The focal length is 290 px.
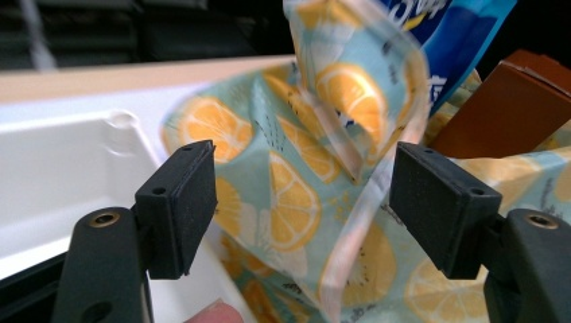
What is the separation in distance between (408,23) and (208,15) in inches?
44.88

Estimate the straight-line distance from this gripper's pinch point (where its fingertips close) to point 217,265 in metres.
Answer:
0.068

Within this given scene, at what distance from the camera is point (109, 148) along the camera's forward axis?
0.683 feet

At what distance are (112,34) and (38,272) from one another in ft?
6.654

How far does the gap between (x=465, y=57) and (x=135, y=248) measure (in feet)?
0.773

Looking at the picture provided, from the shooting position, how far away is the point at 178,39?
3.100ft

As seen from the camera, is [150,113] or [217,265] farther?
[150,113]

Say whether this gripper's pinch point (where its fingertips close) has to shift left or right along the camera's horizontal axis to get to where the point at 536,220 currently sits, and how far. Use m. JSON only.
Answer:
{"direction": "right", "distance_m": 0.051}

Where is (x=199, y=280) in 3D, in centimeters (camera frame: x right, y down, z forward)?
(-4.7, 6.5, 15.9)

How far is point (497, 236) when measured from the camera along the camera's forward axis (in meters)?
0.070

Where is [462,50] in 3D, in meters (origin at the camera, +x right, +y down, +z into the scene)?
(0.125, -0.079, 0.206)

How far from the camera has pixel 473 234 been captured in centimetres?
7.5

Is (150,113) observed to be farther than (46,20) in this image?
No

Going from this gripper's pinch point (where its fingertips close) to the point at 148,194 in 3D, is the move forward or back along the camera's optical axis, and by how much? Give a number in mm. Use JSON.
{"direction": "back", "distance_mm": 44}

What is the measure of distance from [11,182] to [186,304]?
13.6 centimetres

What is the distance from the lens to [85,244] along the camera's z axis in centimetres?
6.1

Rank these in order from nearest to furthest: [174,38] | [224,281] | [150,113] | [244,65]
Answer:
1. [224,281]
2. [150,113]
3. [244,65]
4. [174,38]

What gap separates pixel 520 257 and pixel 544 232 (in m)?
0.011

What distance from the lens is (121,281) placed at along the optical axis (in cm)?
5.2

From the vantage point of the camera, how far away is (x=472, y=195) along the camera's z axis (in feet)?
0.238

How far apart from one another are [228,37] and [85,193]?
971mm

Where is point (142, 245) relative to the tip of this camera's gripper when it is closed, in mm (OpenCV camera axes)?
(-43, 12, -46)

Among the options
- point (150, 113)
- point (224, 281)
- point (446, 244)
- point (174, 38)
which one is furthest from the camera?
point (174, 38)

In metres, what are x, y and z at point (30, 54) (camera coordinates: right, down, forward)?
(-1.180, -0.496, 1.341)

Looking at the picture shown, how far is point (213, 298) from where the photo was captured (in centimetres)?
14.9

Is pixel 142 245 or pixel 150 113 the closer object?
pixel 142 245

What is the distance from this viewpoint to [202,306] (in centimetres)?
16.5
